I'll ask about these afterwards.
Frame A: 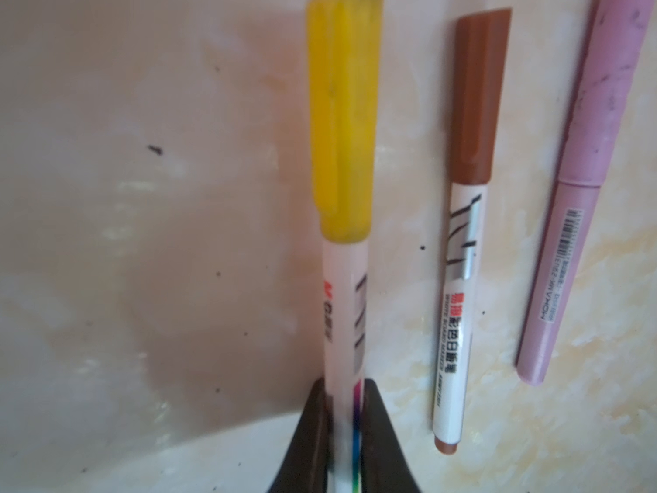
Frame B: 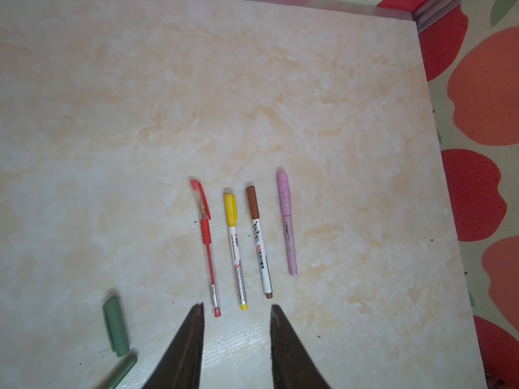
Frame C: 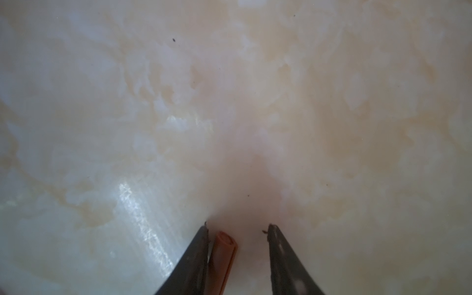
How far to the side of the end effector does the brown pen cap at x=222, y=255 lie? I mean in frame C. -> Roughly 0.8 centimetres to the left.
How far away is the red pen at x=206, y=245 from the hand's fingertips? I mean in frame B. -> The red pen at x=206, y=245 is 18.8 centimetres away.
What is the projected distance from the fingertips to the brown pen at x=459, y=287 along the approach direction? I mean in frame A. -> 1.3 centimetres or so.
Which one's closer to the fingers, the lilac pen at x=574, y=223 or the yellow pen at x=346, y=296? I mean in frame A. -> The yellow pen is closer.
